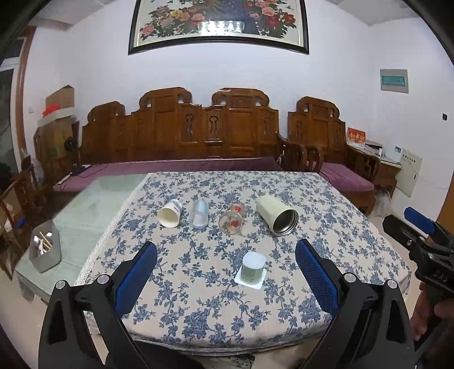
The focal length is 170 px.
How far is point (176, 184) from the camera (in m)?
0.793
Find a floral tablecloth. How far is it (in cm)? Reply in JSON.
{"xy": [199, 306], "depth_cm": 29.5}
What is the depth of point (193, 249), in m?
0.443
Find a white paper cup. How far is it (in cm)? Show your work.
Pixel: (169, 213)
Edge pixels: (160, 224), (182, 206)
Size in pixels = sqrt((182 - 160)^2 + (224 - 206)^2) = 28 px
Physical size: about 9.0 cm
Distance = focal length * physical size / size in pixels = 170 * 9.0 / 28 = 54.6 cm
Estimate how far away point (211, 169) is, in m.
1.284
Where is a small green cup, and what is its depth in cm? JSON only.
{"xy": [252, 268], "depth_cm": 32.3}
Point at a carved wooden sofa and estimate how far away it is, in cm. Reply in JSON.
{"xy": [199, 133], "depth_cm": 149.7}
